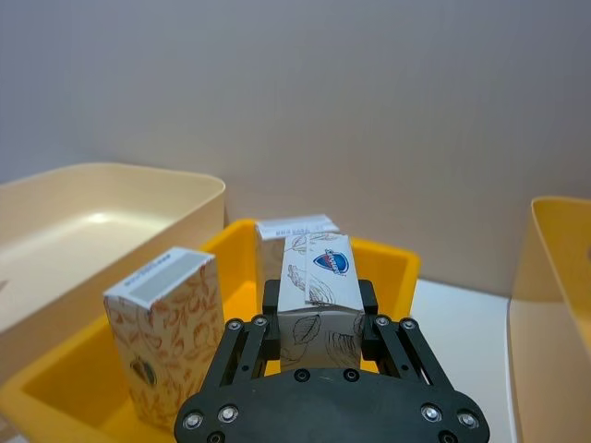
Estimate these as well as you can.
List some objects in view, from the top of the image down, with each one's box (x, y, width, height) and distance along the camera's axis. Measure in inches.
beige plastic bin: [0, 163, 225, 220], 18.7 in
beige plastic bin: [509, 198, 82, 245], 8.0 in
yellow plastic bin: [0, 220, 419, 223], 8.2 in
orange patterned box: [104, 247, 120, 182], 7.8 in

